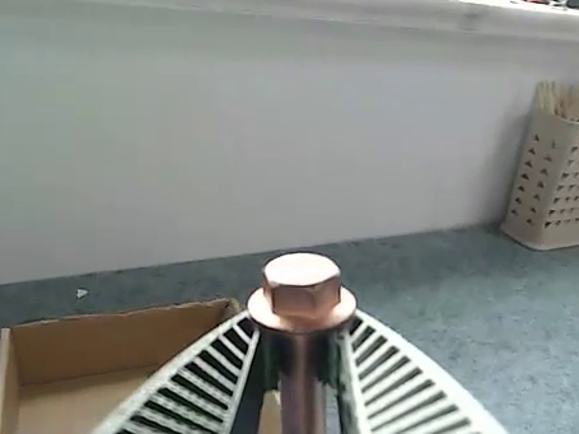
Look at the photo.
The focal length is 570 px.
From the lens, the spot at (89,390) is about 0.40 m away.
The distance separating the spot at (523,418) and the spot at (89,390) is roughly 0.31 m.
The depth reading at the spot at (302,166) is 0.57 m.
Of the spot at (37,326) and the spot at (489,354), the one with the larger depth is the spot at (489,354).
